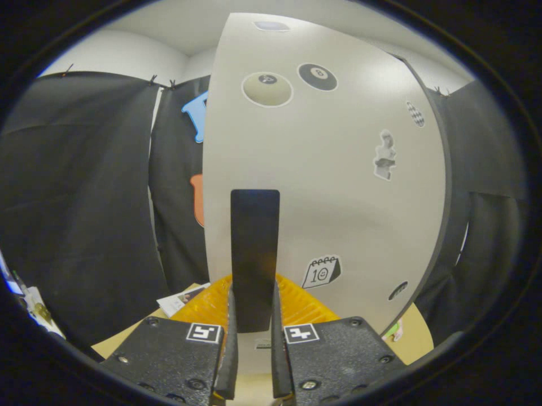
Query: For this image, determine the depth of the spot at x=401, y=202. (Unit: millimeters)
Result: Close to 190mm.
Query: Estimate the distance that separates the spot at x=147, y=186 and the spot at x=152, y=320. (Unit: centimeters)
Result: Around 100.3cm.
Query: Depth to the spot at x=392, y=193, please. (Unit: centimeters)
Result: The depth is 18.7cm.
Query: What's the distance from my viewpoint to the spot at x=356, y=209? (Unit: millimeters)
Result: Roughly 180mm from the viewpoint.
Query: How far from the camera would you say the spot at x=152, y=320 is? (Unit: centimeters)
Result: 5.7cm.
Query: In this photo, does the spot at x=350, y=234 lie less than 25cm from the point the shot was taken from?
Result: yes
